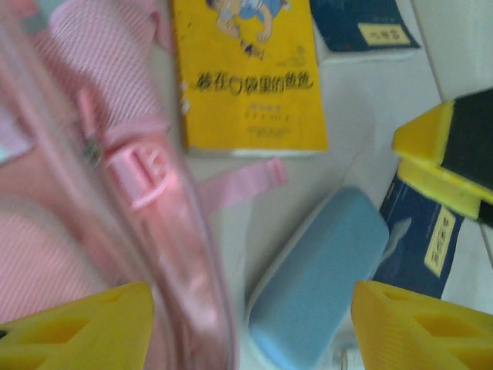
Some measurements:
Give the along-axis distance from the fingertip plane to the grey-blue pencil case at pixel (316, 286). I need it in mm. Estimated 117 millimeters.
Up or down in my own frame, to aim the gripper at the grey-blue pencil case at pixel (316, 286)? The gripper should go down.
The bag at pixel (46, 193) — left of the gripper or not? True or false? true
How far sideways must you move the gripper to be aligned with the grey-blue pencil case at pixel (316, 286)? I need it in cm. Probably 5.4 centimeters right.
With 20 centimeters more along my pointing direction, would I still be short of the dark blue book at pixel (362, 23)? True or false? true
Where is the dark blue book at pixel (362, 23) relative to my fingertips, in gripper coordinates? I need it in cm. It's 14.0 centimeters right, 9.1 centimeters up and 35.7 centimeters forward.
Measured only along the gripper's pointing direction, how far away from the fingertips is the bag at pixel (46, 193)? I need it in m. Something like 0.063 meters.
